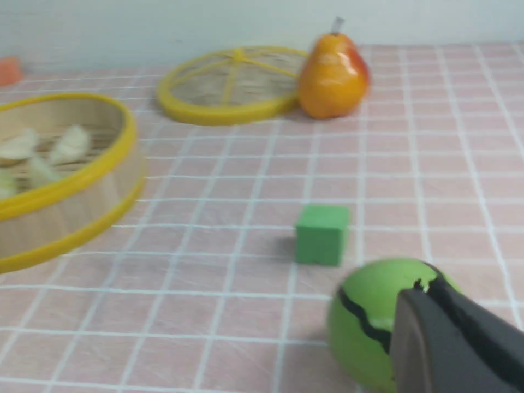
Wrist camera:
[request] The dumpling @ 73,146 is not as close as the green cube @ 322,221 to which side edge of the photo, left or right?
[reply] right
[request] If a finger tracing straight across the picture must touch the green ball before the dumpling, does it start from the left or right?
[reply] right
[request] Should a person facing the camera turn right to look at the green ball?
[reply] no
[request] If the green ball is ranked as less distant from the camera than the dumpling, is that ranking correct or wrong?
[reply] correct
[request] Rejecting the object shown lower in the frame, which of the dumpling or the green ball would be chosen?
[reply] the dumpling
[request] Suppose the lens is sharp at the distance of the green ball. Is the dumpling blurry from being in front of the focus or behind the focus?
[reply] behind the focus
